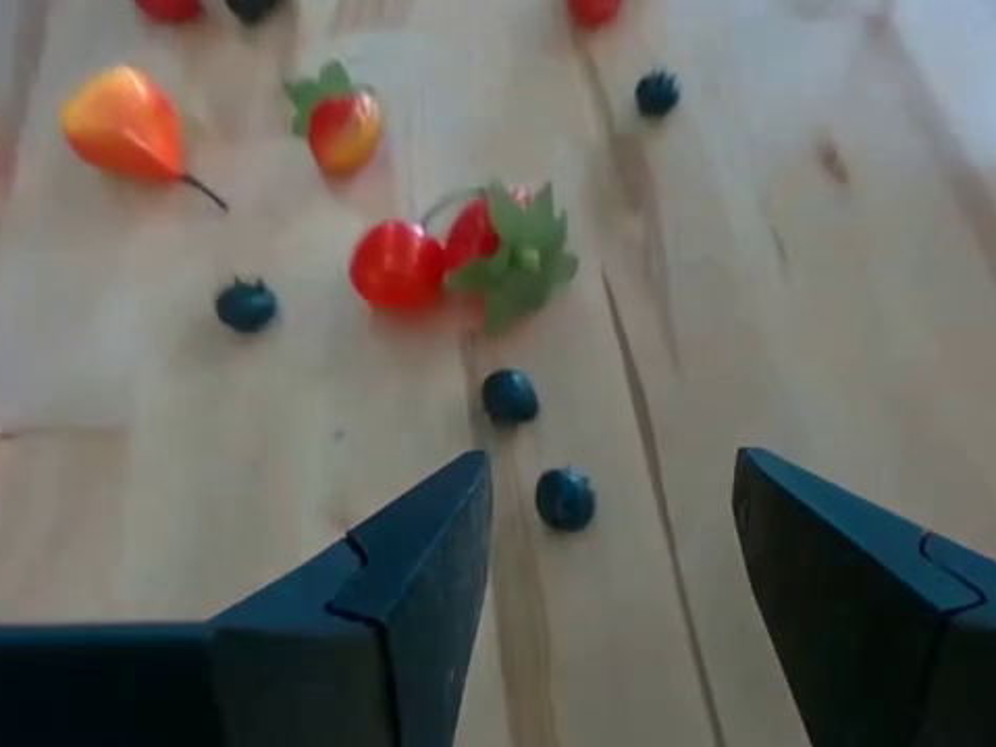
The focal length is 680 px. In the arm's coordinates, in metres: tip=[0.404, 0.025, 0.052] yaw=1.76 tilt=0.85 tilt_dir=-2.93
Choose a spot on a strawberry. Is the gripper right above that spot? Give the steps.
Strawberry: pixel (508, 236)
Going straight down, the gripper lands at: (609, 568)
Offset right in the image ~ -0.024 m
Offset up in the image ~ 0.074 m
Image right, in the arm's axes = (cos(yaw), sin(yaw)) = (cos(1.76), sin(1.76)) = (-0.188, 0.982)
Image up, in the arm's axes = (-sin(yaw), cos(yaw)) = (-0.982, -0.188)
Move = offset right * image right + offset up * image up = -0.024 * (-0.188, 0.982) + 0.074 * (-0.982, -0.188) = (-0.068, -0.037) m
New position = tip + move = (0.404, 0.025) + (-0.068, -0.037) = (0.336, -0.012) m
Distance to move = sqrt((-0.068)**2 + (-0.037)**2) = 0.077 m
Lined up (within 0.02 m)? 0.077 >= 0.02, so no
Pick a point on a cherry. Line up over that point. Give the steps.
Cherry: pixel (398, 265)
Going straight down, the gripper lands at: (609, 568)
Offset right in the image ~ -0.054 m
Offset up in the image ~ 0.074 m
Image right, in the arm's axes = (cos(yaw), sin(yaw)) = (cos(1.76), sin(1.76)) = (-0.188, 0.982)
Image up, in the arm's axes = (-sin(yaw), cos(yaw)) = (-0.982, -0.188)
Move = offset right * image right + offset up * image up = -0.054 * (-0.188, 0.982) + 0.074 * (-0.982, -0.188) = (-0.063, -0.067) m
New position = tip + move = (0.404, 0.025) + (-0.063, -0.067) = (0.341, -0.042) m
Distance to move = sqrt((-0.063)**2 + (-0.067)**2) = 0.092 m
Lined up to begin with (within 0.02 m)? 0.092 >= 0.02, so no
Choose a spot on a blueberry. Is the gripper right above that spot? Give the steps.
Blueberry: pixel (566, 500)
Going straight down, the gripper lands at: (609, 568)
Offset right in the image ~ -0.011 m
Offset up in the image ~ 0.014 m
Image right, in the arm's axes = (cos(yaw), sin(yaw)) = (cos(1.76), sin(1.76)) = (-0.188, 0.982)
Image up, in the arm's axes = (-sin(yaw), cos(yaw)) = (-0.982, -0.188)
Move = offset right * image right + offset up * image up = -0.011 * (-0.188, 0.982) + 0.014 * (-0.982, -0.188) = (-0.012, -0.013) m
New position = tip + move = (0.404, 0.025) + (-0.012, -0.013) = (0.392, 0.012) m
Distance to move = sqrt((-0.012)**2 + (-0.013)**2) = 0.018 m
Lined up (within 0.02 m)? 0.018 < 0.02, so yes
